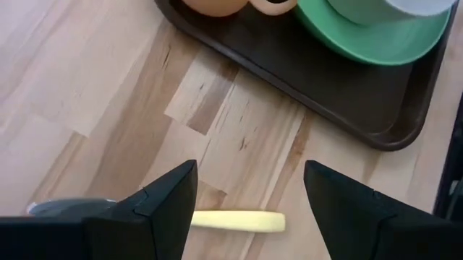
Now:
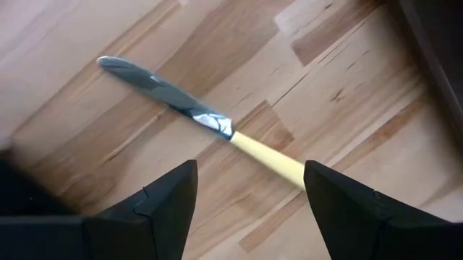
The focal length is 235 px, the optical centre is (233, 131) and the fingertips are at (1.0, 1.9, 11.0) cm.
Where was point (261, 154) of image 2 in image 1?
[205, 219]
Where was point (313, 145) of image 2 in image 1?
[245, 190]
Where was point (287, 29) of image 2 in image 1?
[178, 115]
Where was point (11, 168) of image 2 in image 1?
out of view
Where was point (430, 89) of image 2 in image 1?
[308, 108]
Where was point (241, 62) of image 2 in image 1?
[153, 155]
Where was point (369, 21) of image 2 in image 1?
[237, 81]
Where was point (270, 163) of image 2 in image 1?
[217, 222]
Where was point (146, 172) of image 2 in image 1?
out of view
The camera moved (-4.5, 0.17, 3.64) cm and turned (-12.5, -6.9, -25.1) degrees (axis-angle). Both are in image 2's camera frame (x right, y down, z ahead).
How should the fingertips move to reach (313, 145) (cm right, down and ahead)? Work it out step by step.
In image 1: (245, 190)
Lens distortion: small
Without the rotation = (245, 190) rotated by (12.5, 6.9, 25.1) degrees = (257, 145)
Shift in x = 257 - 313 = -56 px
Pixels from centre = 257 - 233 = 24 px
Depth = (focal length × move right - pixels from centre × move ahead) / shift = (235 × (-4.5) - 24 × 3.64) / (-56) = (-1057.5 - 87.36) / (-56) = -1144.86 / (-56) = 20.4 cm
Right of the camera = (x - centre x) × depth / focal length = (313 - 233) × 20.4 / 235 = 6.9 cm
Down from the camera = (y - centre y) × depth / focal length = (145 - 131) × 20.4 / 235 = 1.2 cm
From the fingertips = (right, down, depth) - fingertips = (6.9, 1.2, 20.4) - (1.0, 1.9, 11.0) = (5.9, -0.7, 9.4) cm
Would the fingertips close on that exact spot? no
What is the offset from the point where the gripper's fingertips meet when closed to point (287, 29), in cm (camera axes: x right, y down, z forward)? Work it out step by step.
In image 1: (178, 115)
Lens distortion: small
Without the rotation = (178, 115) rotated by (12.5, 6.9, 25.1) degrees = (228, 47)
Shift in x = 228 - 287 = -59 px
Pixels from centre = 228 - 233 = -5 px
Depth = (focal length × move right - pixels from centre × move ahead) / shift = (235 × (-4.5) - (-5) × 3.64) / (-59) = (-1057.5 - (-18.2)) / (-59) = -1039.3 / (-59) = 17.6 cm
Right of the camera = (x - centre x) × depth / focal length = (287 - 233) × 17.6 / 235 = 4.0 cm
Down from the camera = (y - centre y) × depth / focal length = (29 - 131) × 17.6 / 235 = -7.6 cm
From the fingertips = (right, down, depth) - fingertips = (4.0, -7.6, 17.6) - (1.0, 1.9, 11.0) = (3.0, -9.5, 6.6) cm
Would the fingertips close on that exact spot? no
